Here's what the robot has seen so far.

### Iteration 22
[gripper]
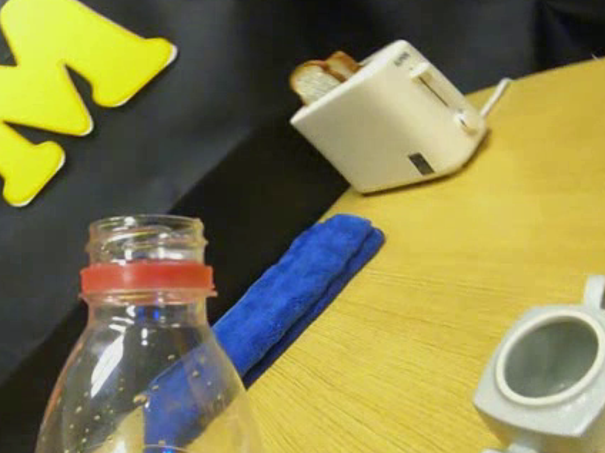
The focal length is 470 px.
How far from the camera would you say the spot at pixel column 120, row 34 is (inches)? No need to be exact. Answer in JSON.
{"result_in": 23}

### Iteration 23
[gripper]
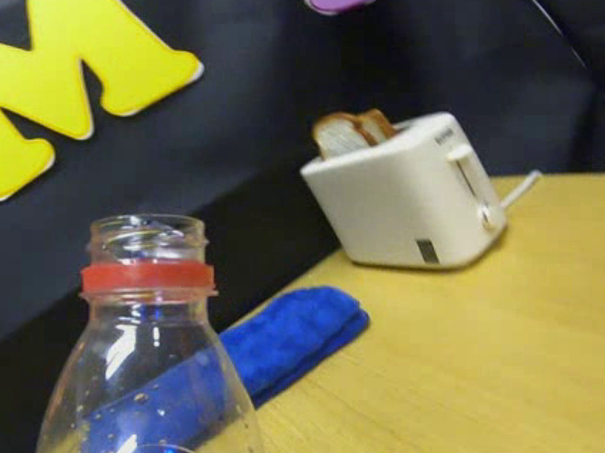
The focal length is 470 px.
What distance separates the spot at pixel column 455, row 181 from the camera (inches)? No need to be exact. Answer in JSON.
{"result_in": 17}
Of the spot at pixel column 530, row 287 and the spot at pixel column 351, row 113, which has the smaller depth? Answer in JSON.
{"result": "spot at pixel column 530, row 287"}
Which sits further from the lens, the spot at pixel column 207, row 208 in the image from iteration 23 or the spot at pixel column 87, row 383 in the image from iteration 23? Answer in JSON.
{"result": "spot at pixel column 207, row 208 in the image from iteration 23"}
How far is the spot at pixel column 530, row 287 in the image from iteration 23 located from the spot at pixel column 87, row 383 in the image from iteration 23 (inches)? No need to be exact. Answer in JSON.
{"result_in": 16}
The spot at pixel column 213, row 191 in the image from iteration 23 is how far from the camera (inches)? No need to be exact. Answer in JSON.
{"result_in": 22}
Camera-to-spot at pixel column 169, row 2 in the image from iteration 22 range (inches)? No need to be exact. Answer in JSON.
{"result_in": 24}
